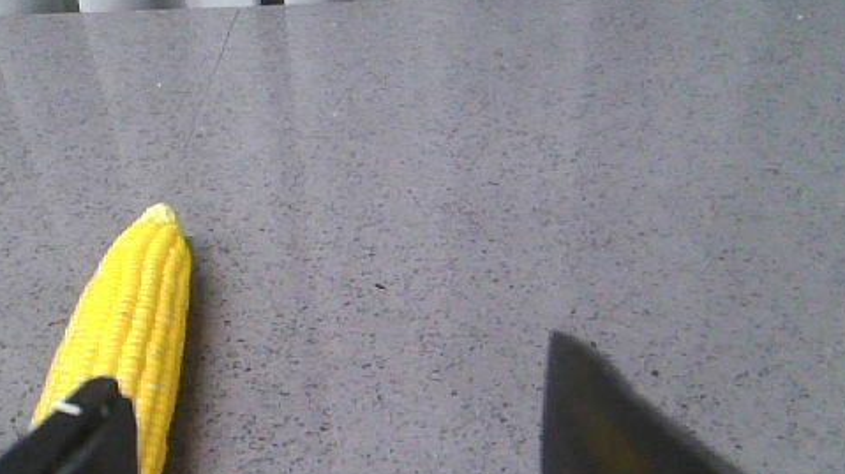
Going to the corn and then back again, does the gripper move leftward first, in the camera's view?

yes

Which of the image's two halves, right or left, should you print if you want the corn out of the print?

right

